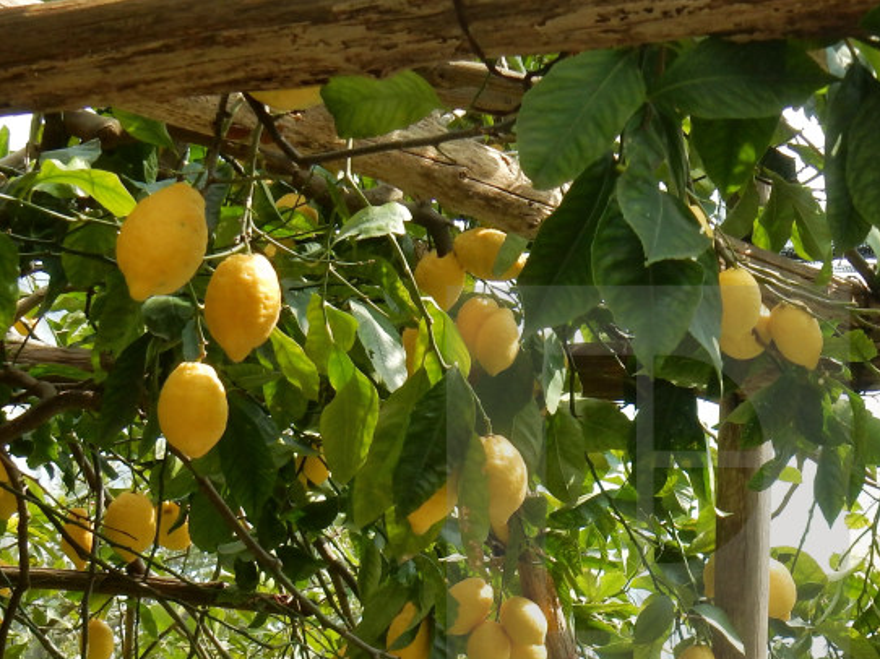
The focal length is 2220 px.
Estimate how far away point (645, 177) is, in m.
1.586
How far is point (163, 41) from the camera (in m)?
1.750
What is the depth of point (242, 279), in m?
1.796
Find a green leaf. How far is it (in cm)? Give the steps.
Location: (737, 80)
Endpoints: (650, 88), (822, 72)
Apparent size = √((822 - 650)² + (88 - 72)²) = 173 px
Actual size ≈ 12.3 cm
Depth = focal length · actual size / apparent size = 2220 · 12.3 / 173 = 157.8 cm
